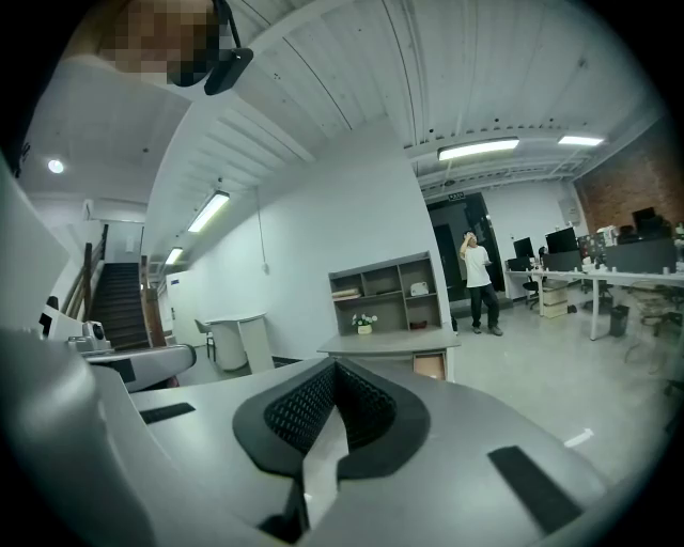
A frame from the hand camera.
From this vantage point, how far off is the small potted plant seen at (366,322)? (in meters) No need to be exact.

Estimated at 1.3 m.

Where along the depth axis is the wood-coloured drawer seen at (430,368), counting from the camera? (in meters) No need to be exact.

0.8 m from the camera.

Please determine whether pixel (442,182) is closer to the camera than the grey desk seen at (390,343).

Nope

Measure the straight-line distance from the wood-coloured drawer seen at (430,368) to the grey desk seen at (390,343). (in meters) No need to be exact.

Straight line: 0.3 m.

